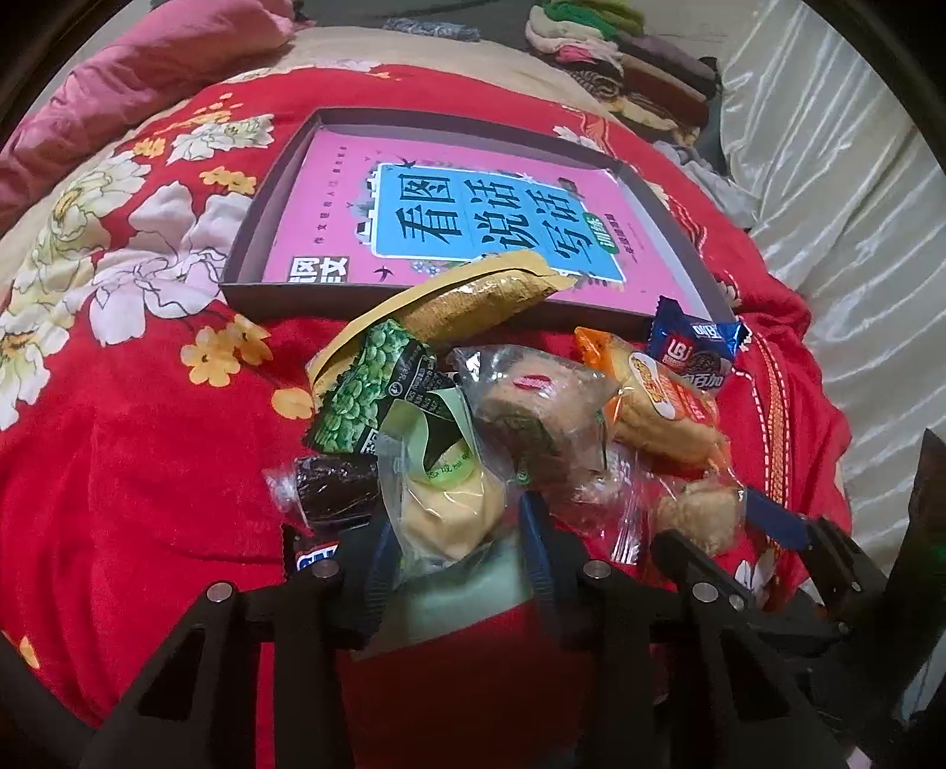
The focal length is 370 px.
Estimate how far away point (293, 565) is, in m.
0.104
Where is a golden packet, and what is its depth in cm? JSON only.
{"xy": [473, 302], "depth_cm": 12.0}
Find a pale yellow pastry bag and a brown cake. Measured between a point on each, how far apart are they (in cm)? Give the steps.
Pale yellow pastry bag: pixel (444, 509), depth: about 9.7 cm
Brown cake: pixel (538, 414), depth: about 10.5 cm
Offset in the image plane: about 3.7 cm
Depth offset = 10.5 - 9.7 = 0.8 cm
Distance = sqrt(offset in the image plane^2 + depth offset^2) = sqrt(3.7^2 + 0.8^2) = 3.8 cm
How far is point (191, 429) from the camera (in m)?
0.113
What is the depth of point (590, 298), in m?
0.206
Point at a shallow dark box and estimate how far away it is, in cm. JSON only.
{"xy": [266, 290], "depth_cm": 12.5}
